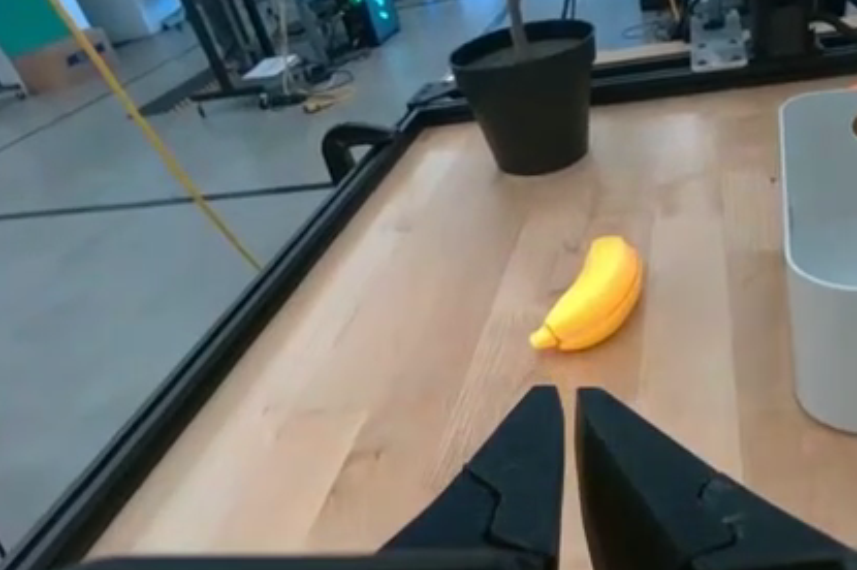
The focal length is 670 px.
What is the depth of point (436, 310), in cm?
42.6
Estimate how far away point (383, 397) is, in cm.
36.9
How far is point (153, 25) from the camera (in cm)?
544.4
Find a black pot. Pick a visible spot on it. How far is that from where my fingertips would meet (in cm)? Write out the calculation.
Where the fingertips would meet: pixel (573, 422), depth ≈ 11.0 cm
Black pot: pixel (527, 91), depth ≈ 51.2 cm
Ahead = object depth - fingertip depth = 51.2 - 11.0 = 40.2 cm
Right of the fingertips ≈ 0.2 cm
Down from the fingertips ≈ -18.3 cm
Distance = √(ahead² + right² + down²) = √(40.2² + 0.2² + (-18.3)²) = 44.2 cm
